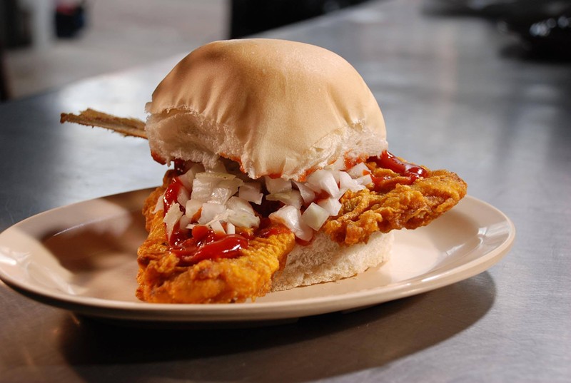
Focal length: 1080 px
- What's the depth of the round sandwich bun at x=274, y=128 in this frame? I need it in meters. Reply in plain English.
- The photo places the round sandwich bun at x=274, y=128 at a depth of 0.436 metres.
- Does the fried fish fillet at x=277, y=248 sit beyond the 1 metre mark from the camera? Return a boolean.
- False
- In this picture, how far from the camera is pixel x=200, y=99? I need it in meters. Reply in plain English.
- The z-distance from the camera to pixel x=200, y=99 is 0.455 metres.
- Looking at this photo, what's the depth of the bottom bun at x=331, y=261? I need it in meters. Reply in plain English.
- Along the camera's viewing axis, the bottom bun at x=331, y=261 is 0.456 metres out.
- depth of pixel x=268, y=233
I need it in meters. Reply in plain English.
- The scene depth at pixel x=268, y=233 is 0.436 metres.
